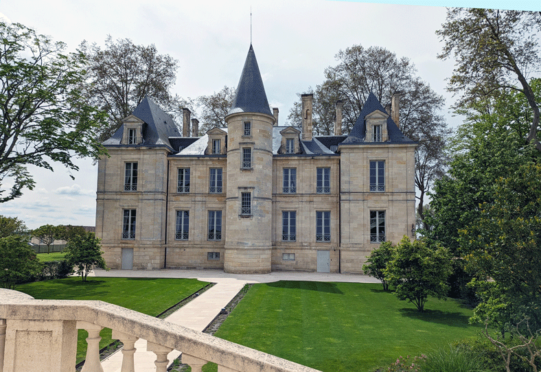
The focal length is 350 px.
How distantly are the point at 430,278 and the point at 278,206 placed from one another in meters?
12.4

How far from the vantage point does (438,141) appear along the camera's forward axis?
26.5 meters

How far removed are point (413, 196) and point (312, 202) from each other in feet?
19.9

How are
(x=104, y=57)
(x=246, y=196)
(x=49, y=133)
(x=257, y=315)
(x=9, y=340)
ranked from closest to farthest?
(x=9, y=340)
(x=257, y=315)
(x=49, y=133)
(x=246, y=196)
(x=104, y=57)

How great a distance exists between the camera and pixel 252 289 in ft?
50.1

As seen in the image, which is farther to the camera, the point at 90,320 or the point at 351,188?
the point at 351,188

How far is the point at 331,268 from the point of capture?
21844 mm

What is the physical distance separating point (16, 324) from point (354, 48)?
28312 millimetres

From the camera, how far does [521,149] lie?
538 inches

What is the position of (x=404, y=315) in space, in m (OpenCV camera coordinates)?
(4.28, 4.12, 11.30)

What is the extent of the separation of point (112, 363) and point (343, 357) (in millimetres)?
4457

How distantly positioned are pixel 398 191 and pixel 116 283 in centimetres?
1613

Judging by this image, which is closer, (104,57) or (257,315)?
(257,315)

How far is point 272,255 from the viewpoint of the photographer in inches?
876

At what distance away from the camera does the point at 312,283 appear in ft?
56.5

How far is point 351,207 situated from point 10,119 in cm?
1774

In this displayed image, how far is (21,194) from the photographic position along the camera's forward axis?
54.2ft

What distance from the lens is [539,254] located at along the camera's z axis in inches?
258

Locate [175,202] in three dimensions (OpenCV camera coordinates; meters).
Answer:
(-6.20, 1.05, 23.11)

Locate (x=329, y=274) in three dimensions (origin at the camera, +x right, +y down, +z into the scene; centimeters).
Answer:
(354, 526, 2114)

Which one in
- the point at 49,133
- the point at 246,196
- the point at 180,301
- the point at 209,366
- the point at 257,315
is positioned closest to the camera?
the point at 209,366

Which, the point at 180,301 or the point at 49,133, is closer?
the point at 180,301

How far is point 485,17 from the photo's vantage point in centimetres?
1371
